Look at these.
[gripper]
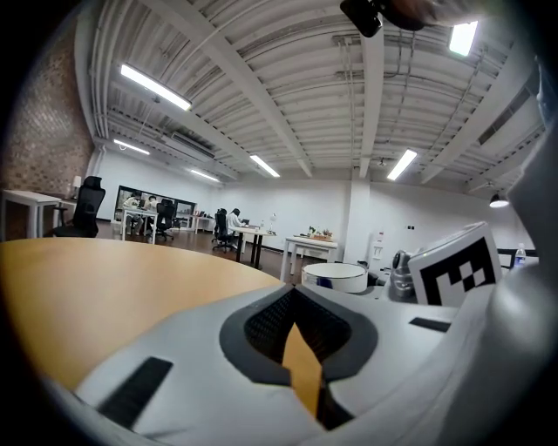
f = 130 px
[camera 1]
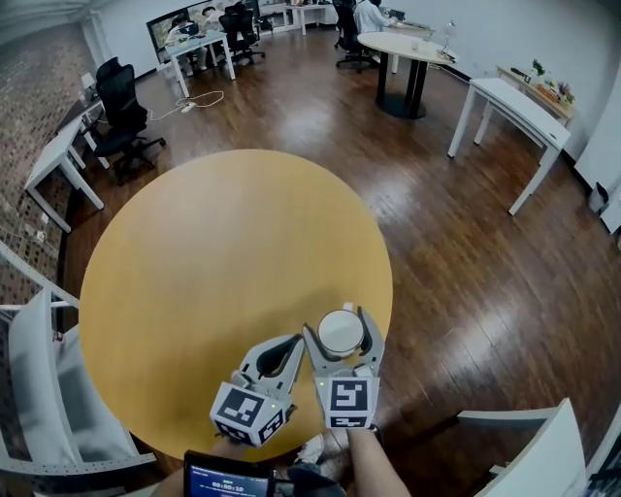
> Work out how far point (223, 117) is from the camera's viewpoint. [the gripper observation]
2.01 m.
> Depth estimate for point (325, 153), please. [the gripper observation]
2.99 m.
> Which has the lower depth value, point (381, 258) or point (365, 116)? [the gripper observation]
Point (365, 116).
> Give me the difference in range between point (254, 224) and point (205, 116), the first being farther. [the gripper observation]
2.34 m.
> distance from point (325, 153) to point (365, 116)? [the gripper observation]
1.57 m.
